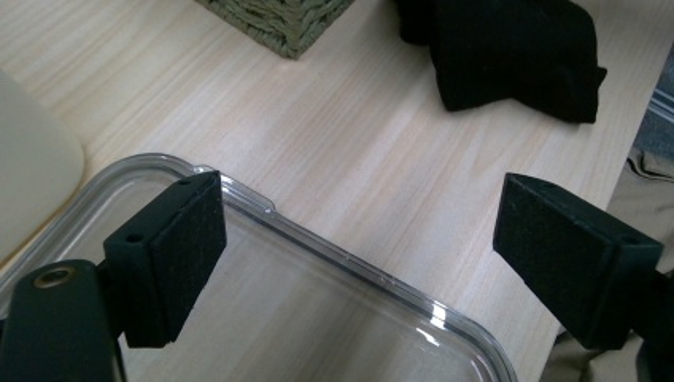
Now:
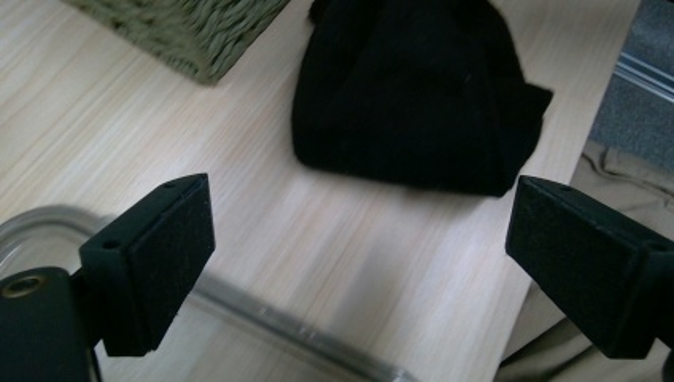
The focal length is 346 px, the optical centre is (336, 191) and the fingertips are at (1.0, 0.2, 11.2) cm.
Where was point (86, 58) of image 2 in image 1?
[179, 28]
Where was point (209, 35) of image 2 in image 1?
[304, 10]
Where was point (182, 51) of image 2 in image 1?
[276, 23]
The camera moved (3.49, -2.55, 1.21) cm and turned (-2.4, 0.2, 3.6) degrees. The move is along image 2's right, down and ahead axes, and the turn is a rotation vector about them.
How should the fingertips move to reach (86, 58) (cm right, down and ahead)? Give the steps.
In image 1: (179, 28)
Lens distortion: small
With the camera's turn undone = (179, 28) rotated by (2.4, -0.2, -3.6) degrees = (164, 20)
Parallax in x = 164 - 86 = 78 px
Pixels from centre = 164 - 336 = -172 px
Depth = (focal length * move right - pixels from centre * move ahead) / parallax = (346 * 3.49 - (-172) * 1.21) / 78 = (1207.54 - (-208.12)) / 78 = 1415.66 / 78 = 18.1 cm
Right of the camera ≈ -13.2 cm
Down from the camera ≈ -7.1 cm
From the fingertips = (right, down, depth) - fingertips = (-13.2, -7.1, 18.1) - (1.0, 0.2, 11.2) = (-14.2, -7.3, 6.9) cm
If I closed now, would that point be between the fingertips? no
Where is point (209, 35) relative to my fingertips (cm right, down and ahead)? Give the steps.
In image 1: (304, 10)
Lens distortion: small
With the camera's turn undone = (304, 10) rotated by (2.4, -0.2, -3.6) degrees = (290, -6)
Parallax in x = 290 - 209 = 81 px
Pixels from centre = 290 - 336 = -46 px
Depth = (focal length * move right - pixels from centre * move ahead) / parallax = (346 * 3.49 - (-46) * 1.21) / 81 = (1207.54 - (-55.66)) / 81 = 1263.2 / 81 = 15.6 cm
Right of the camera = (x - centre x) * depth / focal length = (209 - 336) * 15.6 / 346 = -5.7 cm
Down from the camera = (y - centre y) * depth / focal length = (35 - 191) * 15.6 / 346 = -7.0 cm
From the fingertips = (right, down, depth) - fingertips = (-5.7, -7.0, 15.6) - (1.0, 0.2, 11.2) = (-6.7, -7.2, 4.4) cm
If I closed now, would that point be between the fingertips? no
